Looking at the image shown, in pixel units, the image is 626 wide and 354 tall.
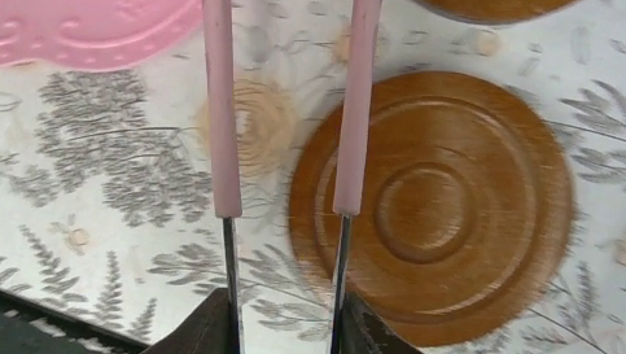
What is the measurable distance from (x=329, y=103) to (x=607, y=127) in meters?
0.11

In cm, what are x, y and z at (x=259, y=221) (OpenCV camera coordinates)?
(-2.3, 1.9, 23.6)

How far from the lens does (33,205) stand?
244 mm

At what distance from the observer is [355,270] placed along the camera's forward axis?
8.88 inches

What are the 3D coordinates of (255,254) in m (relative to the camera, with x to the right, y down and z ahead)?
(-0.025, 0.034, 0.238)

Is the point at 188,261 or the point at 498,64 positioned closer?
the point at 498,64

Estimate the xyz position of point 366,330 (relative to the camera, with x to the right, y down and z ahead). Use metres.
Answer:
(0.011, 0.030, 0.110)

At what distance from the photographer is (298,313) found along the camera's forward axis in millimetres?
238

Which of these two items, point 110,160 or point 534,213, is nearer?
point 534,213

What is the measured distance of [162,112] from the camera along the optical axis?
0.23 meters

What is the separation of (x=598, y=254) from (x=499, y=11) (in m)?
0.10

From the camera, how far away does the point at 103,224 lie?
243mm

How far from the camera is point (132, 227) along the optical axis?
0.24 meters

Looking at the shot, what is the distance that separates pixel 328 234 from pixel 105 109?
10.7 cm

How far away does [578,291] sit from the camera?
22.7cm

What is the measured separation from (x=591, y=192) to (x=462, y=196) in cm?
5.1

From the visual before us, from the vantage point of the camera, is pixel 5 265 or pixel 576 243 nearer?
pixel 576 243

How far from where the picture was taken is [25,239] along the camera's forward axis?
0.810ft

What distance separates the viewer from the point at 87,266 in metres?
0.25

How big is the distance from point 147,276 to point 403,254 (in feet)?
0.37

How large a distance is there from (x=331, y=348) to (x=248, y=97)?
0.11 m
